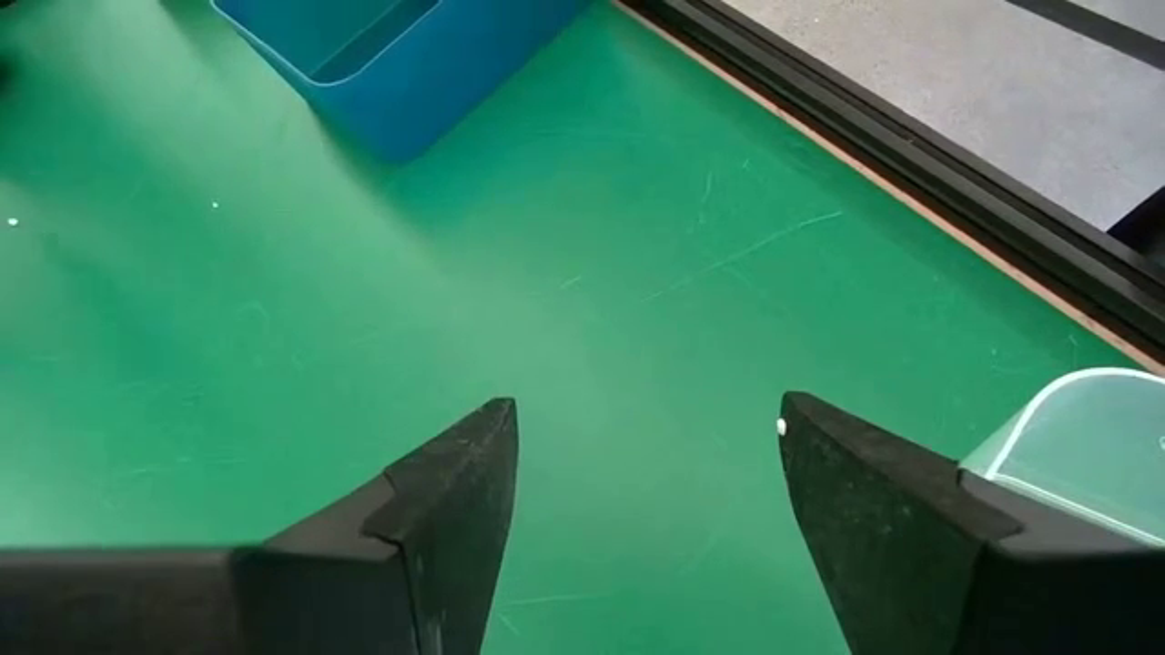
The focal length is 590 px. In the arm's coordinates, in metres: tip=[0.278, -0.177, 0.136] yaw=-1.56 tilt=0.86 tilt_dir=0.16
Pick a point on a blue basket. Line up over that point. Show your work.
Blue basket: pixel (394, 64)
Spot straight below the gripper: (668, 530)
Gap right in the image: about -0.114 m
Gap up in the image: about 0.204 m
Image right, in the arm's axes = (cos(yaw), sin(yaw)) = (cos(-1.56), sin(-1.56)) = (0.011, -1.000)
Image up, in the arm's axes = (-sin(yaw), cos(yaw)) = (1.000, 0.011)
Move = gap right * image right + gap up * image up = -0.114 * (0.011, -1.000) + 0.204 * (1.000, 0.011) = (0.203, 0.116) m
Goal = tip + move = (0.278, -0.177) + (0.203, 0.116) = (0.481, -0.061) m
Distance to move = sqrt(0.203^2 + 0.116^2) = 0.234 m
Lined up to begin with (within 0.02 m)? 0.234 >= 0.02, so no
